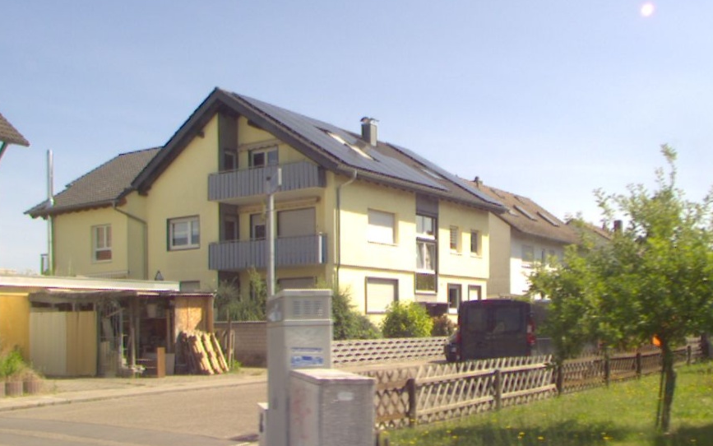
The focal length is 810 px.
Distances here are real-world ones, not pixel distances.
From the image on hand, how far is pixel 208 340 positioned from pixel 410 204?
14.8 m

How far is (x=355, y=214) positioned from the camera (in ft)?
106

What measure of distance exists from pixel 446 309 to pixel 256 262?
9.66 meters

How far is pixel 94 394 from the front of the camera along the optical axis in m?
17.1

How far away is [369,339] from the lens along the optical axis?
2843cm

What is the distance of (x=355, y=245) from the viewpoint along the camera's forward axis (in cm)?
3216

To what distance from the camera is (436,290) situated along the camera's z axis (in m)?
37.5

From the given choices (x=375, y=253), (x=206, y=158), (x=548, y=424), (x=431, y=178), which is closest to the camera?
(x=548, y=424)

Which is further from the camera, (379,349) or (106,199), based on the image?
(106,199)

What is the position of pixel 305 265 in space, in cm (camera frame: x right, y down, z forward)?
(-198, 160, 3146)

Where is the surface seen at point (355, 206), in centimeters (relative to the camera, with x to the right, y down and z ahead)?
(-4, -59, 3235)

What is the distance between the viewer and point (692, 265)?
7.86 m

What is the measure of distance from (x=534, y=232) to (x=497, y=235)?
2834 mm

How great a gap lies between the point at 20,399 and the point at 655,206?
1289 cm

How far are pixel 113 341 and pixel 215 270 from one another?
1155cm

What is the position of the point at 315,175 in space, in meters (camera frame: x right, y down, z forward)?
(-1.56, -1.70, 31.24)

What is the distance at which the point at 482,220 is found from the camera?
41.5 m

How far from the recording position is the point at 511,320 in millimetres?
19406

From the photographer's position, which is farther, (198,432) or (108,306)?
(108,306)

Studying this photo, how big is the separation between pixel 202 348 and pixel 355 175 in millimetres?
10409

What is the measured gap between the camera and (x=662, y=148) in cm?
949

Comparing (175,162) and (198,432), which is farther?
(175,162)

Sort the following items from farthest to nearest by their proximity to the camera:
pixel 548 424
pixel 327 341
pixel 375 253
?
1. pixel 375 253
2. pixel 548 424
3. pixel 327 341
